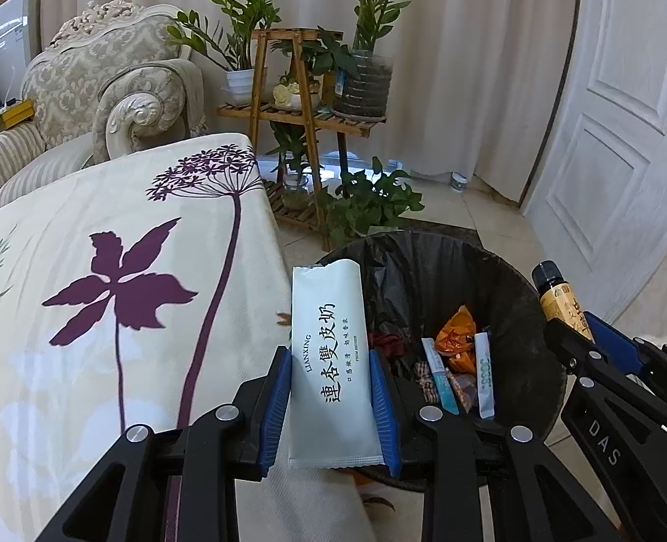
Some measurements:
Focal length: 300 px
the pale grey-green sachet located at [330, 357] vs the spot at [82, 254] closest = the pale grey-green sachet located at [330, 357]
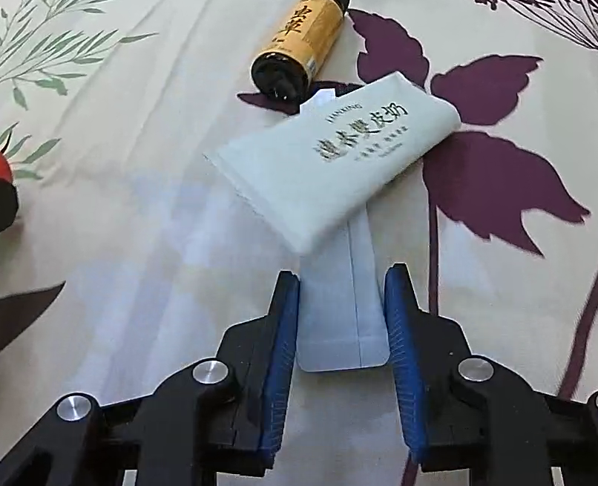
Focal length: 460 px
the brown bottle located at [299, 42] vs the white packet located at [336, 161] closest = the white packet
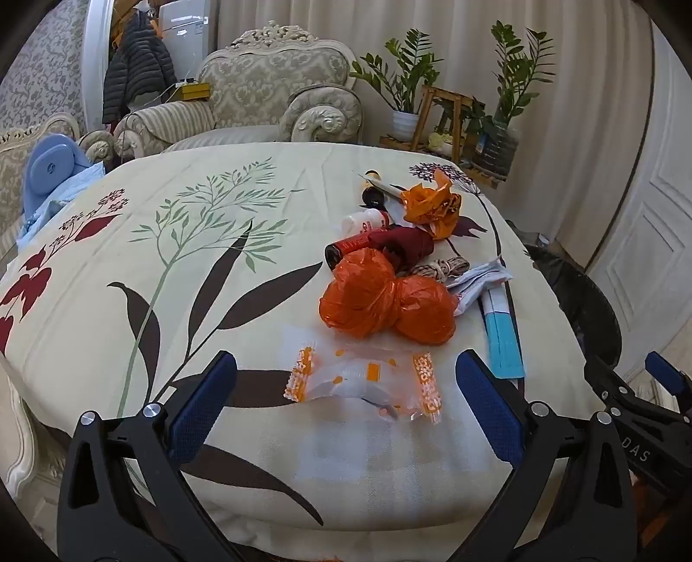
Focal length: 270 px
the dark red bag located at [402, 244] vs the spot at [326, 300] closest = the spot at [326, 300]
